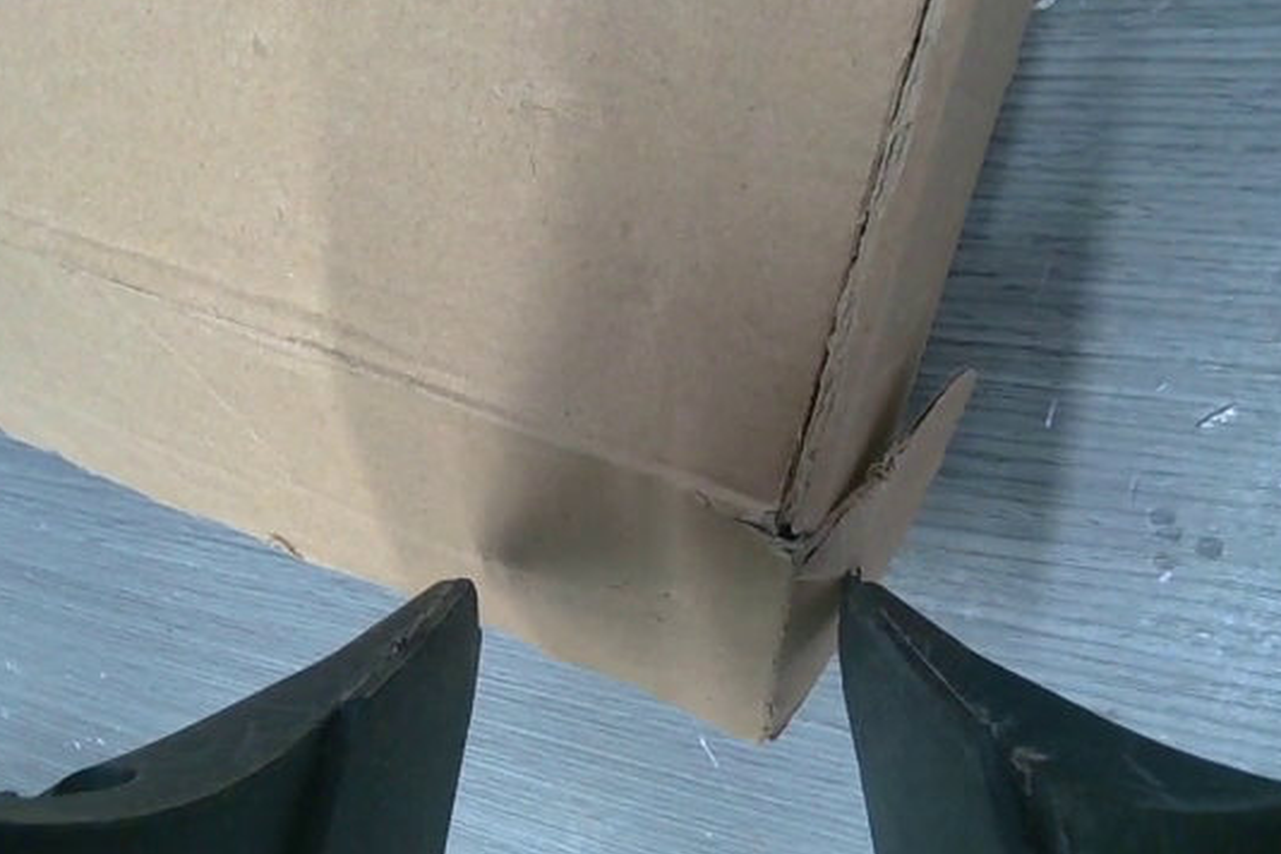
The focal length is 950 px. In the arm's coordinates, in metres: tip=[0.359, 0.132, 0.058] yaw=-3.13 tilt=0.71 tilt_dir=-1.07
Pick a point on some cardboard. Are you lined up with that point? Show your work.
Cardboard: pixel (423, 236)
Spot straight below the gripper: (649, 594)
Offset right in the picture ~ -0.024 m
Offset up in the picture ~ 0.054 m
Picture right, in the arm's axes = (cos(yaw), sin(yaw)) = (cos(-3.13), sin(-3.13)) = (-1.000, -0.012)
Picture up, in the arm's axes = (-sin(yaw), cos(yaw)) = (0.012, -1.000)
Move = offset right * picture right + offset up * picture up = -0.024 * (-1.000, -0.012) + 0.054 * (0.012, -1.000) = (0.025, -0.054) m
New position = tip + move = (0.359, 0.132) + (0.025, -0.054) = (0.384, 0.078) m
Distance to move = sqrt(0.025**2 + (-0.054)**2) = 0.060 m
Lined up (within 0.02 m)? 0.060 >= 0.02, so no
